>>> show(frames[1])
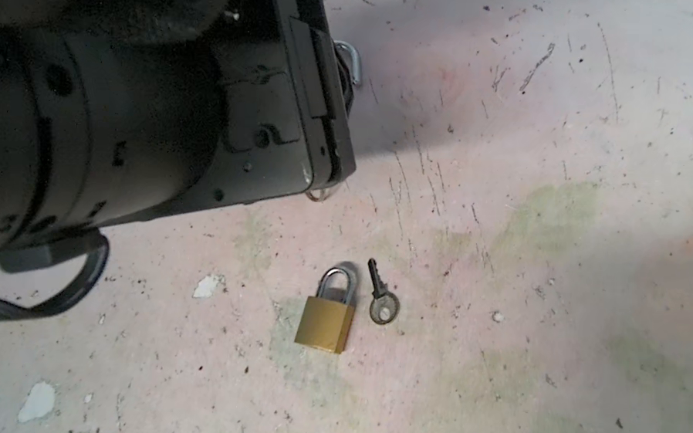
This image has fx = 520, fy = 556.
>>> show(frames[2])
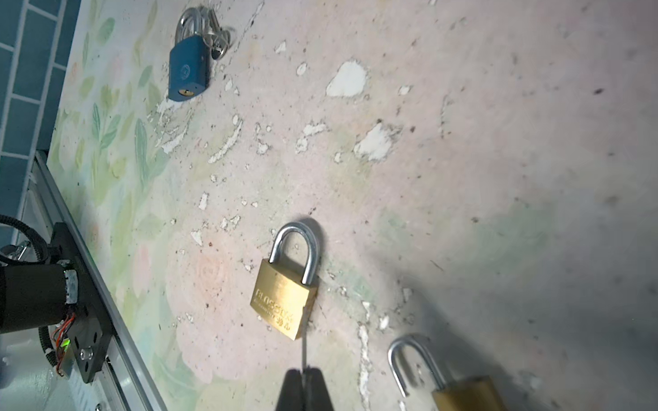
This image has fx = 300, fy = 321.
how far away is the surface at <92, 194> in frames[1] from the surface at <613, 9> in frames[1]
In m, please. roughly 0.222 meters
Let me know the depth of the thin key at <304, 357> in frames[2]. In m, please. roughly 0.153 meters
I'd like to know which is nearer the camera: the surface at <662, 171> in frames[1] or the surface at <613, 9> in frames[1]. the surface at <662, 171> in frames[1]
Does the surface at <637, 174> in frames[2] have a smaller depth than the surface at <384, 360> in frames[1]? yes
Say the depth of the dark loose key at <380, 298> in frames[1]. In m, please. roughly 0.230 meters
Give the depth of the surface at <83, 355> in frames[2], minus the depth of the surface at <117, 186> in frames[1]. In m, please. 0.140 meters
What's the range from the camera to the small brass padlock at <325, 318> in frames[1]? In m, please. roughly 0.229 meters
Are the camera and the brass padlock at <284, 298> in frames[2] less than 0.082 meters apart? no
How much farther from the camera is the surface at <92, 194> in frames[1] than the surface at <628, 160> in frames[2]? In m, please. 0.026 meters
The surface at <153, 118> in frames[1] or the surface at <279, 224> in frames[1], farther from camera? the surface at <279, 224> in frames[1]
